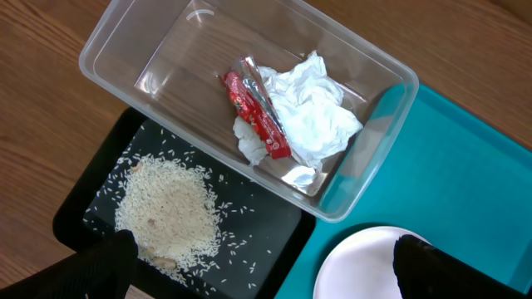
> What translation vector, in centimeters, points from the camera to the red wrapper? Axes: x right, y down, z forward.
(-3.1, -8.4, 32.2)
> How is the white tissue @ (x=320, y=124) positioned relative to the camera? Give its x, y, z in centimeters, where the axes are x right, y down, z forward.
(6.8, -3.3, 34.8)
